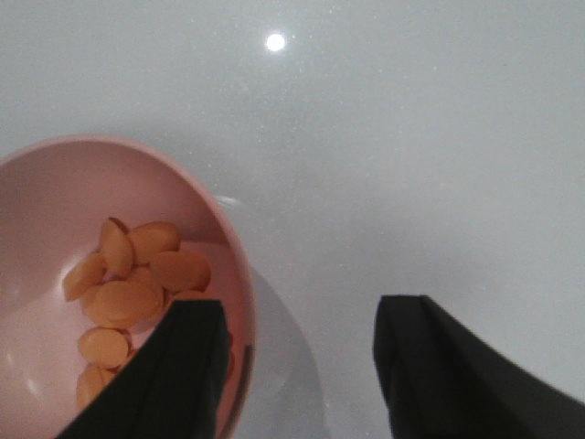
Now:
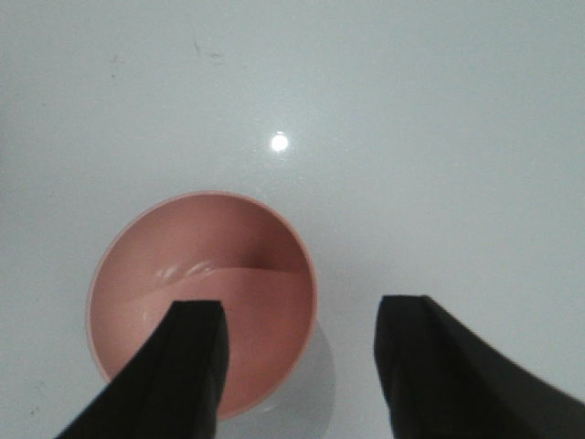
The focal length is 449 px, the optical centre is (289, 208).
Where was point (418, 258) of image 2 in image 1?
[500, 141]
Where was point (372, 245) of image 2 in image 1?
[424, 133]
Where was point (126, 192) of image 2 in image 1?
[45, 114]
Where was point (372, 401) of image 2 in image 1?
hidden
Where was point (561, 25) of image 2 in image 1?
out of view
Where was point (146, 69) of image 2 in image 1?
out of view
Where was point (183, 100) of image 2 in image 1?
out of view
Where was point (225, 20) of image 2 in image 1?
out of view
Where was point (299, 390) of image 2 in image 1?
[342, 364]
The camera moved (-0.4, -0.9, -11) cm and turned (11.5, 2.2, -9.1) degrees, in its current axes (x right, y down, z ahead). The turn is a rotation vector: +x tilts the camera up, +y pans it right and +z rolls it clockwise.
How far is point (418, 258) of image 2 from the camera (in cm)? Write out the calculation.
Same point in image 1: (500, 141)
Lens distortion: small
Without the rotation = (500, 141) rotated by (-11.5, -2.2, 9.1) degrees = (480, 264)
Parallax in x = 480 - 418 = 62 px
Pixels from centre = 480 - 289 = 191 px
Depth = (focal length * move right - pixels from centre * move ahead) / parallax = (449 * (-0.4) - 191 * (-11)) / 62 = (-179.6 - (-2101)) / 62 = 1921.4 / 62 = 31.0 cm
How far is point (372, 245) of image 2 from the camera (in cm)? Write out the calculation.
Same point in image 1: (424, 133)
Lens distortion: small
Without the rotation = (424, 133) rotated by (-11.5, -2.2, 9.1) degrees = (407, 244)
Parallax in x = 407 - 372 = 35 px
Pixels from centre = 407 - 289 = 118 px
Depth = (focal length * move right - pixels from centre * move ahead) / parallax = (449 * (-0.4) - 118 * (-11)) / 35 = (-179.6 - (-1298)) / 35 = 1118.4 / 35 = 32.0 cm
